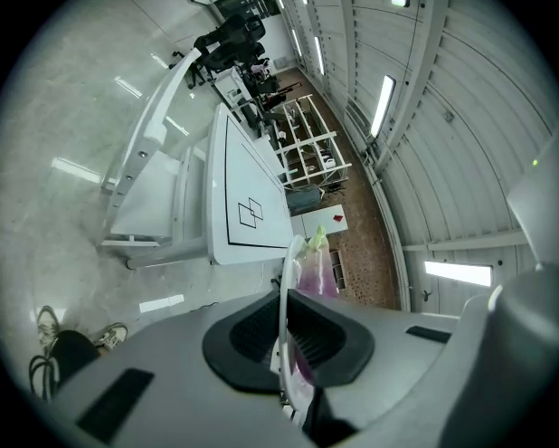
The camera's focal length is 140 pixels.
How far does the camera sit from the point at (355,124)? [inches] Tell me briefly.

The estimated depth of the point at (355,124) from the camera is 96.4 in.

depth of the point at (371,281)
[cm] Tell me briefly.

The point at (371,281) has a depth from the camera of 252.5 cm.

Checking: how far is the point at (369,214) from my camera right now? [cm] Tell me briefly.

Seen from the camera, the point at (369,214) lies at a depth of 262.9 cm.

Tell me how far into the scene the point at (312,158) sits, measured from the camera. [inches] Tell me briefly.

The point at (312,158) lies at roughly 116.6 in from the camera.

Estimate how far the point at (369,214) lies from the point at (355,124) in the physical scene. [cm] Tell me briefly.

The distance from the point at (355,124) to the point at (369,214) is 205.2 cm.

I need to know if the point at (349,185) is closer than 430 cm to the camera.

yep

